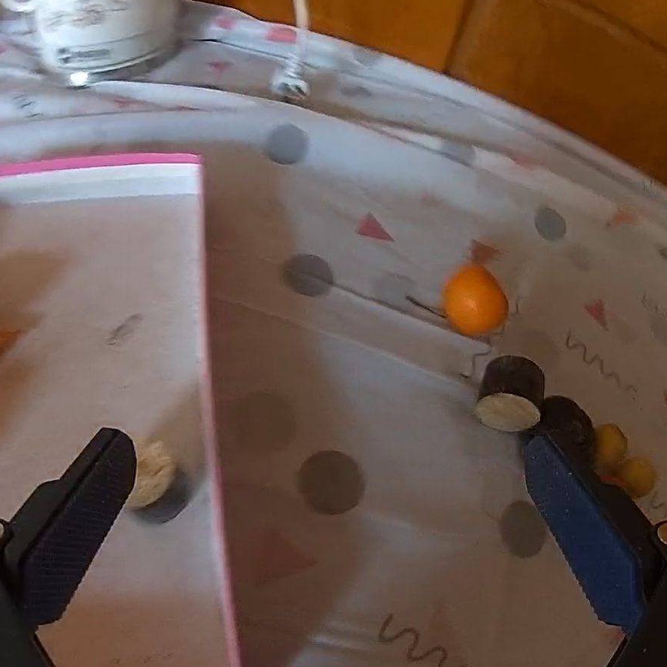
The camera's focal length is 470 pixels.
Q: Looking at the picture, what's the actual width of the orange @ column 474, row 301? Give it in inches. Digits only.
A: 1.4
Q: How far is the tray from where the picture was taken? Give it in inches. Digits only.
A: 9.7
